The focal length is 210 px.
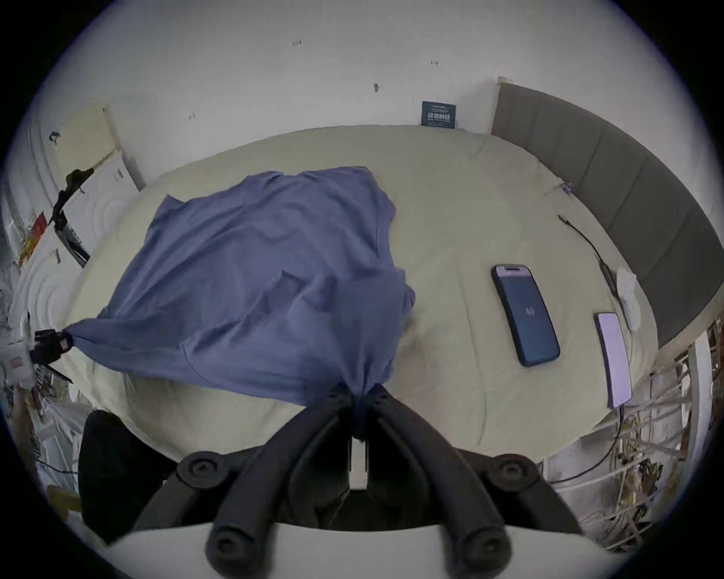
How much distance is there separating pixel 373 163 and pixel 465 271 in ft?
1.20

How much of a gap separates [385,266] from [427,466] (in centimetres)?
23.8

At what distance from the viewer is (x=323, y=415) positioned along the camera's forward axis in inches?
2.90

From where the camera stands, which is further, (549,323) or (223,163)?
(223,163)

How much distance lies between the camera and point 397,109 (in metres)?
0.78

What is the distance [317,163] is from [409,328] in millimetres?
486

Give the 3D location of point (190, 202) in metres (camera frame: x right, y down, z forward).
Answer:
(-0.447, -0.229, 0.410)

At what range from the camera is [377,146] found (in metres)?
0.55

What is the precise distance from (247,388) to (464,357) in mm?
230

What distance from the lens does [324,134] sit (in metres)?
0.70

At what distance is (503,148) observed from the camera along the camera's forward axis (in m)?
0.56

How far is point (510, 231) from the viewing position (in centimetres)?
31.5

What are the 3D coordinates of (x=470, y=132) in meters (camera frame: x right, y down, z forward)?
(0.474, -0.691, 0.697)

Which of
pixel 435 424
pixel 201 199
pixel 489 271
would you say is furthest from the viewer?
pixel 201 199

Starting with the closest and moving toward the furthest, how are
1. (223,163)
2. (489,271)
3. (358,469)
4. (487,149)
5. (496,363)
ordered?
1. (358,469)
2. (496,363)
3. (489,271)
4. (487,149)
5. (223,163)

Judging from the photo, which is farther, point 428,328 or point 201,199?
point 201,199

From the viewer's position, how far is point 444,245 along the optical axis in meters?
0.30

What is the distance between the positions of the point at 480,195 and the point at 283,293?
16.30 inches

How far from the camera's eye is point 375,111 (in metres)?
0.79

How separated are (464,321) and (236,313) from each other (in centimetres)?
27.8

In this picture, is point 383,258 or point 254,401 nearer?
point 254,401

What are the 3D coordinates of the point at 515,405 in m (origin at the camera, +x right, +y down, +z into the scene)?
(0.168, 0.127, 0.173)

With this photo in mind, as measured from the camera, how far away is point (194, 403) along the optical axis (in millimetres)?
186
